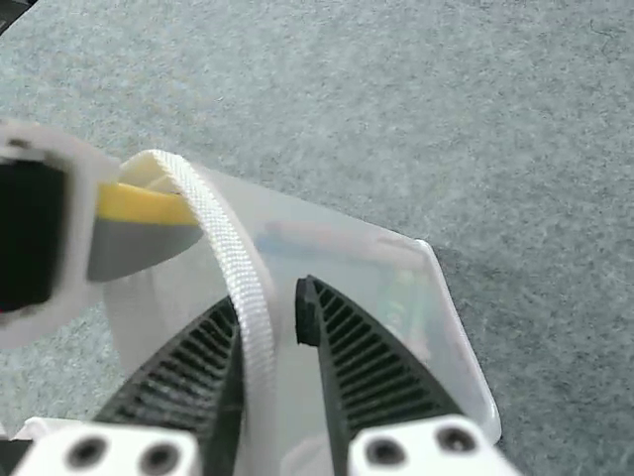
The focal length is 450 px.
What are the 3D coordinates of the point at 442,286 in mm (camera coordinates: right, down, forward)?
(82, 33, 280)

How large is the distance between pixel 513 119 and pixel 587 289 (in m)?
0.133

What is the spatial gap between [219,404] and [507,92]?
0.332 m

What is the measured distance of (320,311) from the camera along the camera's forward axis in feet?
0.389

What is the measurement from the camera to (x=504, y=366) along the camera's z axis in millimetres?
262

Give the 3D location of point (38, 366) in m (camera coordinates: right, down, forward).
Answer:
(-0.201, 0.099, 0.333)

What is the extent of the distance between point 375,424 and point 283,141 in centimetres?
31.1

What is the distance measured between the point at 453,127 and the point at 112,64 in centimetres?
35.9

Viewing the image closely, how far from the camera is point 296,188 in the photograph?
35.0cm

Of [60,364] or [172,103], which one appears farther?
[172,103]

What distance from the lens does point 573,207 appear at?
0.291 m

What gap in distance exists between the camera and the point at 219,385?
0.094 m

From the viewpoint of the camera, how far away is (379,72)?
0.381m

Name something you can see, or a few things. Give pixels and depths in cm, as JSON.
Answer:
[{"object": "stationery", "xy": [401, 298], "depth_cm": 26.1}, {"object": "white zip tape", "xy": [213, 233], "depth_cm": 12.7}]

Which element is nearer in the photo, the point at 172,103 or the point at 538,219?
the point at 538,219

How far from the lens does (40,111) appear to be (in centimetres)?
47.2

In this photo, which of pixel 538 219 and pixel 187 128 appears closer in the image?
pixel 538 219

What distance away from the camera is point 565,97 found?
327 mm
